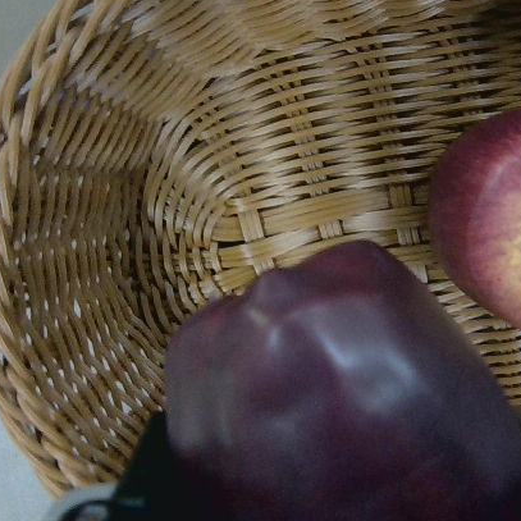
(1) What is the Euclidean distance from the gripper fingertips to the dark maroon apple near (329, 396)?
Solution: Something like 4.5 centimeters.
